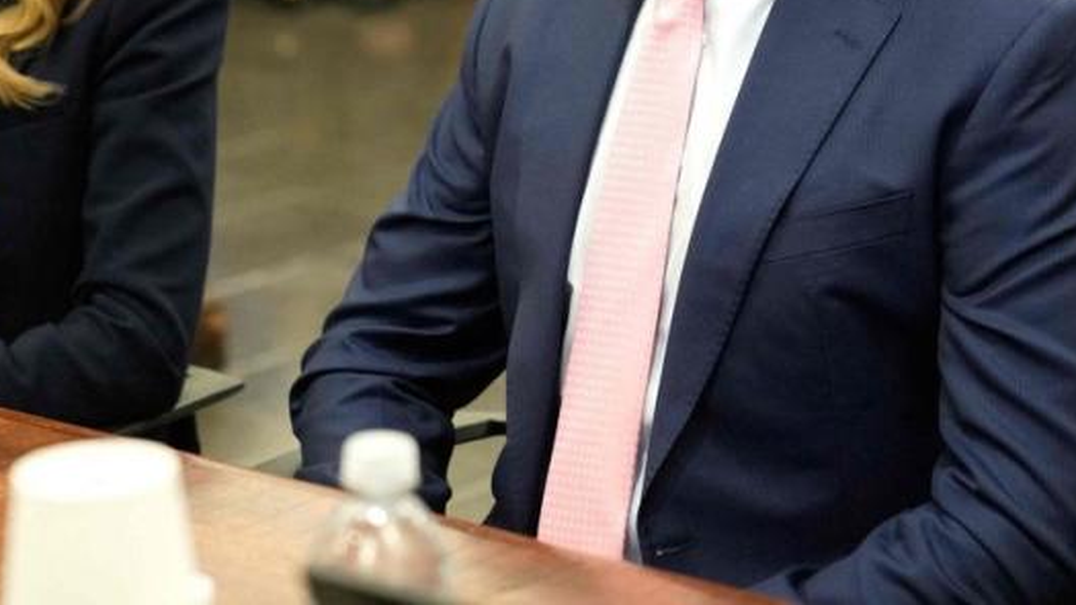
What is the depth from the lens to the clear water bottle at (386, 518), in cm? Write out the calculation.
Edge pixels: (378, 429), (378, 604)
True size across the line of sight ≈ 9.1 cm
Apparent size = 604 - 429 = 175 px
Focal length ≈ 2790 px
Depth = focal length · true size / apparent size = 2790 · 9.1 / 175 = 145.1 cm
